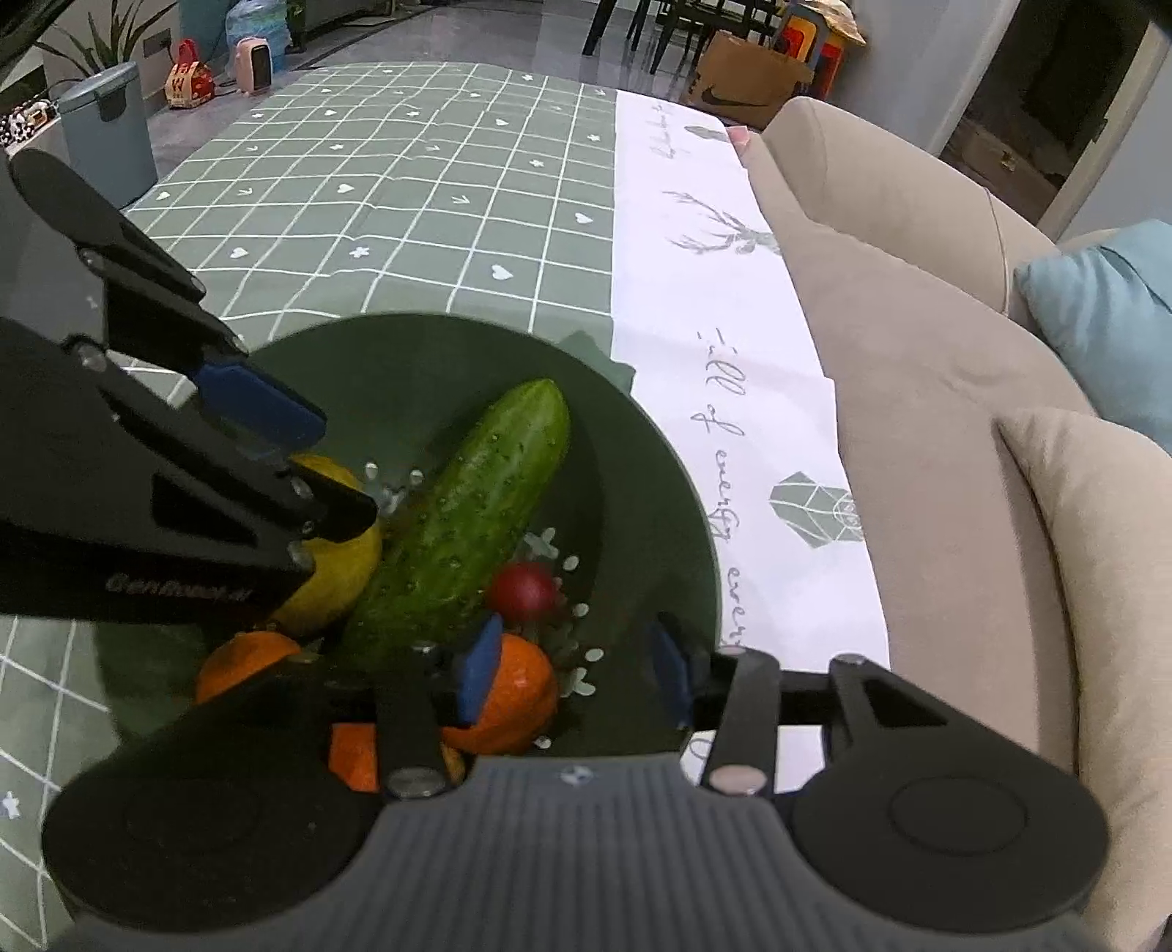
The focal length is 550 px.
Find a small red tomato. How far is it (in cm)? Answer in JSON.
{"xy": [522, 590], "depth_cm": 19.7}
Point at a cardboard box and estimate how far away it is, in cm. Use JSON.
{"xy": [748, 81], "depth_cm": 165.3}
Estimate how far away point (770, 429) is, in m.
0.31
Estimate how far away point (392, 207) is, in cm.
35.8
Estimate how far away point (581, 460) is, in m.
0.21
